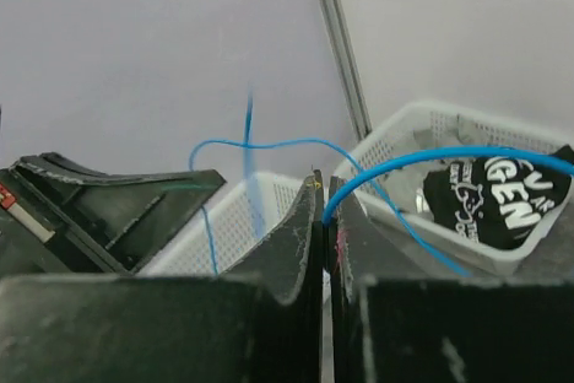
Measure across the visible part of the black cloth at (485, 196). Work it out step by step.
Real span ≈ 17.8 cm
Opposite edges: (426, 178), (543, 215)
Span in the image = √((543 − 426)² + (215 − 178)²) = 123 px
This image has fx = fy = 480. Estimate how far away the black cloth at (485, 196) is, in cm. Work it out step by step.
Distance from the camera = focal length × real span ÷ span in the image = 480 × 17.8 ÷ 123 = 69.5 cm
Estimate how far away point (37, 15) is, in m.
0.592
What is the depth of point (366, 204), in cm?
77.9
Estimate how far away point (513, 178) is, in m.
0.679
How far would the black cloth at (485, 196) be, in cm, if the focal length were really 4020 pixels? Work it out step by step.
Distance from the camera = focal length × real span ÷ span in the image = 4020 × 17.8 ÷ 123 = 581.8 cm
